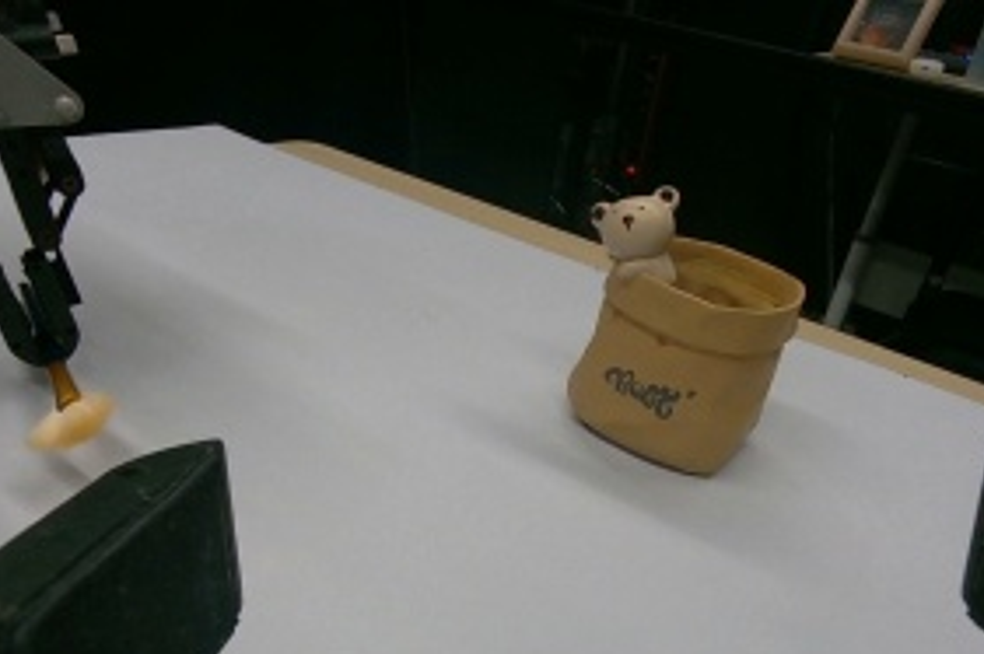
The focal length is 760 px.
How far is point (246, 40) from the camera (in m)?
1.462
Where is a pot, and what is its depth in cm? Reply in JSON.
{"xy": [688, 375], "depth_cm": 29.4}
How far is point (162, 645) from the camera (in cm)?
7.2
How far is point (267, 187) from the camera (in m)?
0.553
